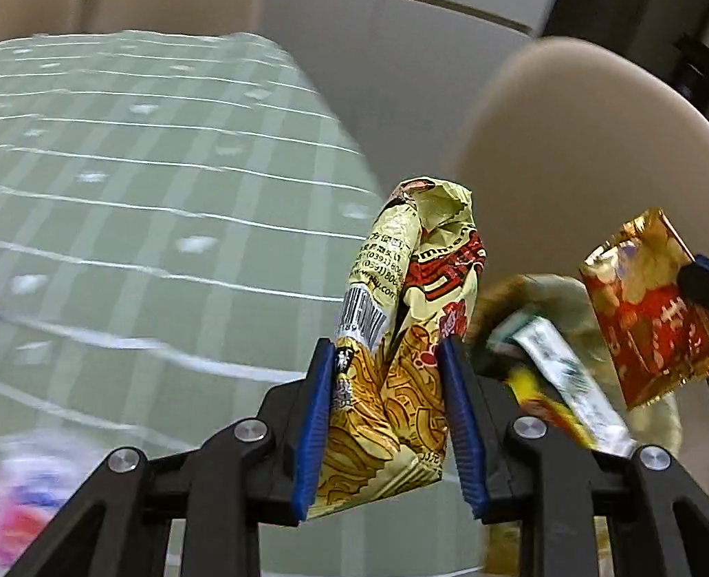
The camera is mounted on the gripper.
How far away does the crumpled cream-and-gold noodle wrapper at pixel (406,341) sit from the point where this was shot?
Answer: 0.128 meters.
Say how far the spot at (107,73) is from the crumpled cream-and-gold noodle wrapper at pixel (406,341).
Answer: 0.430 meters.
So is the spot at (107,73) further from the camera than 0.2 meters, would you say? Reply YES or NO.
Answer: YES.
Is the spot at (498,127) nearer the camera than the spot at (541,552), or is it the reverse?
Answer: The spot at (541,552).
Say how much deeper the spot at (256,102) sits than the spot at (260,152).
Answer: 0.046 meters.
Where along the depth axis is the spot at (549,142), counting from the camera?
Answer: 0.443 meters.
